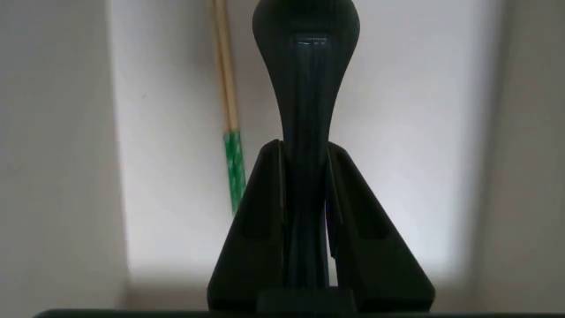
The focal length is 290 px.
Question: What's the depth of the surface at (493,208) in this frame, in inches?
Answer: Around 9.2in.

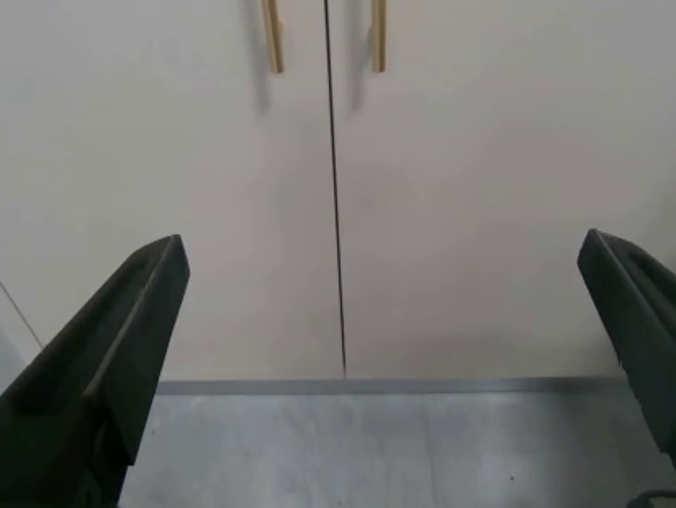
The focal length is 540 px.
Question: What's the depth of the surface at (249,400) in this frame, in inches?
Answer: Around 33.5in.

